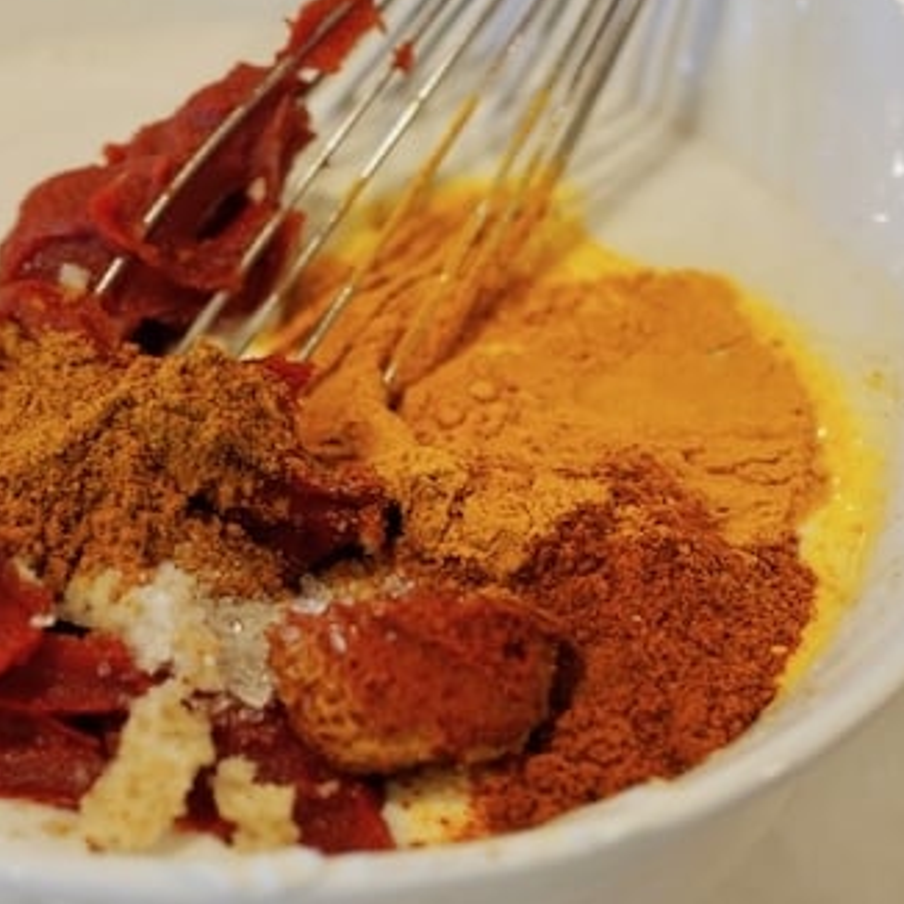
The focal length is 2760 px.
depth gap the point at (558, 109) vs the point at (858, 511) (cm):
5.5
viewer distance to the red tomato paste chunk seen at (195, 209) (cm):
38.7
sensor-to-point at (605, 461) distance (cm):
35.3
the point at (553, 378) camera distance (cm):
37.3
the point at (553, 378) to the red tomato paste chunk seen at (195, 209) straight line (cm):
5.6
